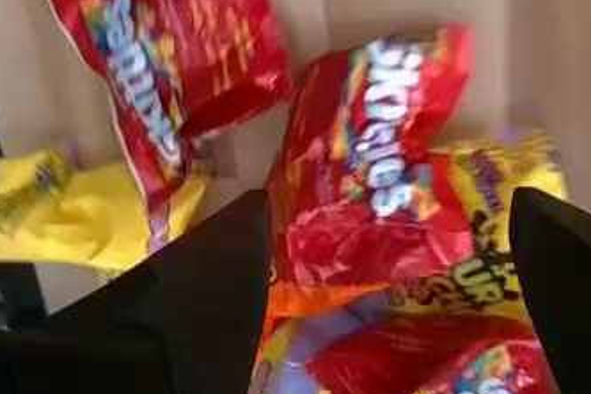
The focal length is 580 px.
Straight-line range from the fingertips to the red packet seen at x=370, y=178: 41 millimetres.
